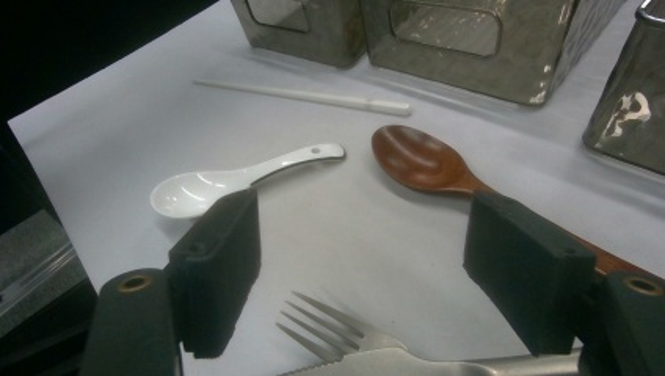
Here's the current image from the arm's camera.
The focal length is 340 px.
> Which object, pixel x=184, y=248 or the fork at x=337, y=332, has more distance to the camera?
Depth comparison of pixel x=184, y=248 and the fork at x=337, y=332: the farther is the fork at x=337, y=332.
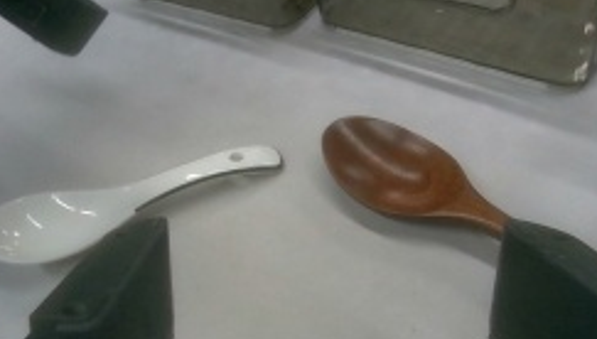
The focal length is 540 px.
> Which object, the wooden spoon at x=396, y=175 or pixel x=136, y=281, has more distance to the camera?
Depth comparison of the wooden spoon at x=396, y=175 and pixel x=136, y=281: the farther is the wooden spoon at x=396, y=175.
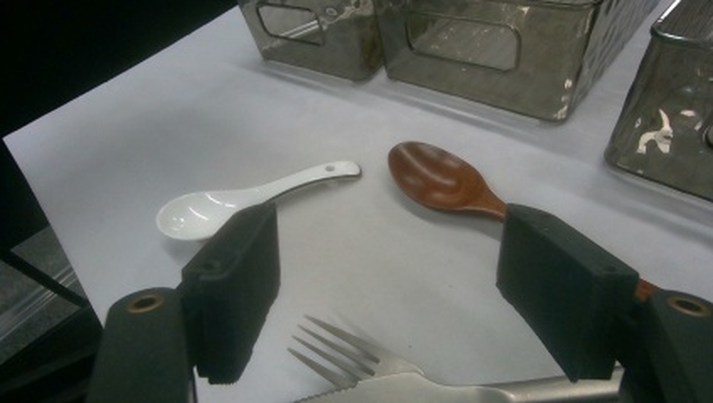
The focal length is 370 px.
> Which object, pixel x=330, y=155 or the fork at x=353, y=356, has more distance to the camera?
Depth comparison of pixel x=330, y=155 and the fork at x=353, y=356: the farther is pixel x=330, y=155.
